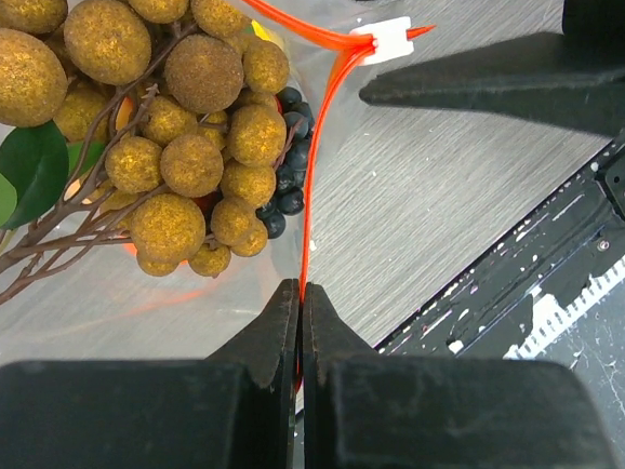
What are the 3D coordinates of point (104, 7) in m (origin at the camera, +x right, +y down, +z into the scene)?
(-0.067, -0.074, 0.136)

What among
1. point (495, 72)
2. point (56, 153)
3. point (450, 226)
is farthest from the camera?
point (450, 226)

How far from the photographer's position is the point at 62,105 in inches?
5.94

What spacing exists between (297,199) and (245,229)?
0.214ft

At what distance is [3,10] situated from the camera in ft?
0.458

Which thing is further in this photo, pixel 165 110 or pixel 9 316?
pixel 9 316

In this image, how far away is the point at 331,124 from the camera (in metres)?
0.339

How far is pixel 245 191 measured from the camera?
0.193 meters

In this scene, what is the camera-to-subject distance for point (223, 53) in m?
0.152

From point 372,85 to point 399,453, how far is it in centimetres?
12.9

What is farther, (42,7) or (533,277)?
(533,277)

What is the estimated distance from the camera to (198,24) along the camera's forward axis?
153 millimetres

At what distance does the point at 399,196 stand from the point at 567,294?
8.40 inches

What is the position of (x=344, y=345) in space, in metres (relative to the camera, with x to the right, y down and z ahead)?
(0.007, 0.023, 0.088)

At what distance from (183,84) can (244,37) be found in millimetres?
38

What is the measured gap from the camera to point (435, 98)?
130mm

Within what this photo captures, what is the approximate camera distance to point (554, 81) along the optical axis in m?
0.114

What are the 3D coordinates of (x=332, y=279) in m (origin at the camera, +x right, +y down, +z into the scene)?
(0.017, 0.039, 0.371)

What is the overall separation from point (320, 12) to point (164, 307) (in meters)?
0.260

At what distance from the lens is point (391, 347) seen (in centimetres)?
40.0

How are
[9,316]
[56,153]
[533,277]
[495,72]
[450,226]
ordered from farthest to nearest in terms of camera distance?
[533,277] → [450,226] → [9,316] → [56,153] → [495,72]

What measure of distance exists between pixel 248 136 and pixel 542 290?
0.366 metres

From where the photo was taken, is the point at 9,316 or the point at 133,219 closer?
the point at 133,219
